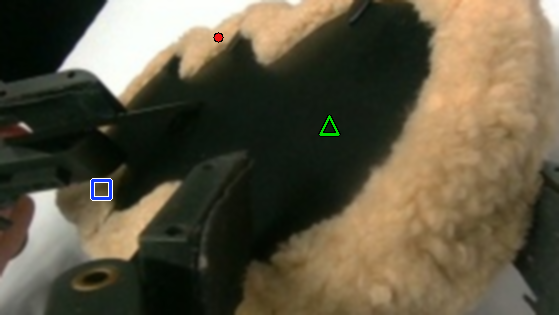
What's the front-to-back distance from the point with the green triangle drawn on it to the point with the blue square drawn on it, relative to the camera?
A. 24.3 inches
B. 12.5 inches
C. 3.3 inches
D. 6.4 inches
C. 3.3 inches
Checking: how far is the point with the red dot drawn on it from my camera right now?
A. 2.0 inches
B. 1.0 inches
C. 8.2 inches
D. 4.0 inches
C. 8.2 inches
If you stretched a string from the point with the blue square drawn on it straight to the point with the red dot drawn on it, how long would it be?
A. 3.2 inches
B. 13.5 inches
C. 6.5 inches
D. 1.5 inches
A. 3.2 inches
